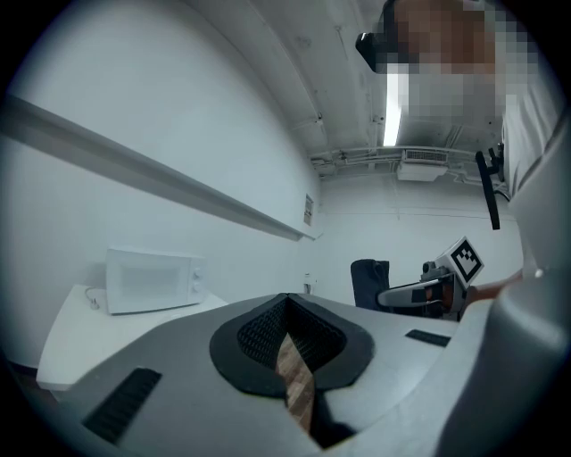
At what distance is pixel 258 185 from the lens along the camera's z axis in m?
1.34

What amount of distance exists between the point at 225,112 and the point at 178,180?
0.71 metres

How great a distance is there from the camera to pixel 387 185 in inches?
100.52

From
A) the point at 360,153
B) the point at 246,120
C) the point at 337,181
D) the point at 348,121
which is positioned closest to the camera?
the point at 246,120

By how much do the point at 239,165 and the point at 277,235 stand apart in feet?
3.60

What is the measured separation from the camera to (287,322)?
0.313ft

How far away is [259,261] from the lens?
1.60m

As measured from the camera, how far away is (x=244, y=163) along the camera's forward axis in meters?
1.16

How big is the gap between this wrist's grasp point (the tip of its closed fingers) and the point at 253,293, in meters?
1.63

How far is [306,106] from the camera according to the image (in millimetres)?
1568

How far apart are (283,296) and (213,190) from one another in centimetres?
106.4

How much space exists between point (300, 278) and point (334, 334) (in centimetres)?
277.3

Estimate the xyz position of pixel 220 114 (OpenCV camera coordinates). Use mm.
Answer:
(-546, -944, 860)

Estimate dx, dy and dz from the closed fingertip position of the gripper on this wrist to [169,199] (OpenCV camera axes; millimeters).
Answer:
(-815, -250, 644)

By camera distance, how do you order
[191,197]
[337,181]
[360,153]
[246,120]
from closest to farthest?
[191,197], [246,120], [360,153], [337,181]

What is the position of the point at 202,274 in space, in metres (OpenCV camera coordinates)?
(-0.435, 0.244, 0.617)

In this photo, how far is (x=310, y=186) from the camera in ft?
8.71

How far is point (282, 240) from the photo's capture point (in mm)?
2058

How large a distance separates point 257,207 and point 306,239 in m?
1.65

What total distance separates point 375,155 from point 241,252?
3021 mm

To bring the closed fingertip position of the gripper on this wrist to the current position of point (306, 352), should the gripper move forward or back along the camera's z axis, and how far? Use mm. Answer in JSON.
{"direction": "back", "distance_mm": 42}

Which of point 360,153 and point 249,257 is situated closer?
point 249,257

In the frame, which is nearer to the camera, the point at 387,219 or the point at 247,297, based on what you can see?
the point at 247,297

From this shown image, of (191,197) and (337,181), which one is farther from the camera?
(337,181)

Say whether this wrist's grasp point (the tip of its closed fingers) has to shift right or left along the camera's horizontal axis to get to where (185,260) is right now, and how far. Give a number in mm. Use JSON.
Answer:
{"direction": "left", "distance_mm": 482}

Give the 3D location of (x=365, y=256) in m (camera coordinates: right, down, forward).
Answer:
(1.609, 0.589, 2.490)

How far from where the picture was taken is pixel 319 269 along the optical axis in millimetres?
2846
